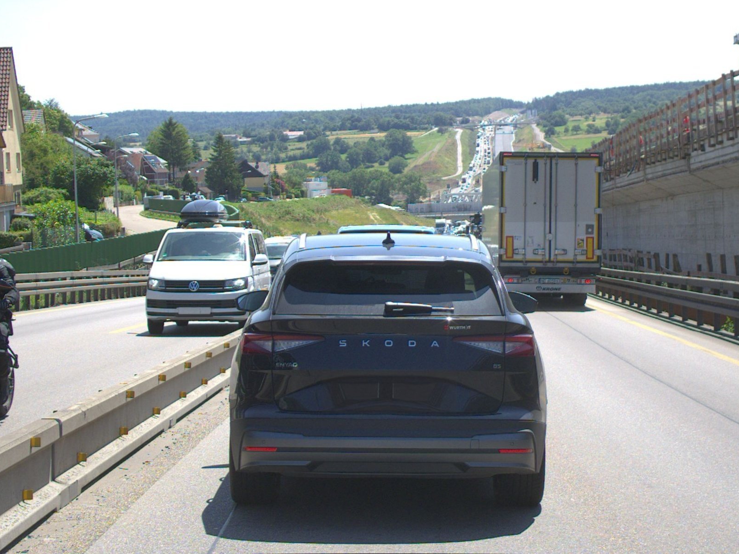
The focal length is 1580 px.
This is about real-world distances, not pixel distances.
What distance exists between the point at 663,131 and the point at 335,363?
1921 inches

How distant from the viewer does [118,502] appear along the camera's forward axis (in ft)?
31.1

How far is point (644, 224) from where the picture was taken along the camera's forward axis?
7242 cm

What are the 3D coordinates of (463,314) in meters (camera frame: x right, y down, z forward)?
(0.49, 0.20, 8.27)

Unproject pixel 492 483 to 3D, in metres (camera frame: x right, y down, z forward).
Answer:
(0.63, 1.06, 8.18)

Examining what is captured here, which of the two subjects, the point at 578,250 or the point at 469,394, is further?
the point at 578,250

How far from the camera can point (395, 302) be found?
8.30 m

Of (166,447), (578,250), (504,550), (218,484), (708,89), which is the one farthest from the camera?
(708,89)

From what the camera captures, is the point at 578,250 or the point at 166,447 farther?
the point at 578,250

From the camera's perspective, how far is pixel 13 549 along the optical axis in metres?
7.57

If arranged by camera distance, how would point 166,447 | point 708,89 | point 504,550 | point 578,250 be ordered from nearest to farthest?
1. point 504,550
2. point 166,447
3. point 578,250
4. point 708,89

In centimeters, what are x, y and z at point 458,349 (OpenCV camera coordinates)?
(46, 37, 820)

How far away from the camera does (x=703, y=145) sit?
48.0 m

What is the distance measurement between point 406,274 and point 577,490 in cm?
245

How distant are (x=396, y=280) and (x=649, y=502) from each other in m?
2.35

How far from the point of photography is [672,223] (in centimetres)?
6253

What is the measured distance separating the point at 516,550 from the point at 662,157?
4955 centimetres

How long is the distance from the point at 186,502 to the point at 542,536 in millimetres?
2416

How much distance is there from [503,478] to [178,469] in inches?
137

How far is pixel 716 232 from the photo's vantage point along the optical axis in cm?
5238

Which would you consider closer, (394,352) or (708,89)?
(394,352)

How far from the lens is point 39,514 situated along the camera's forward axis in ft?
28.0

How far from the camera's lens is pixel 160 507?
9240mm
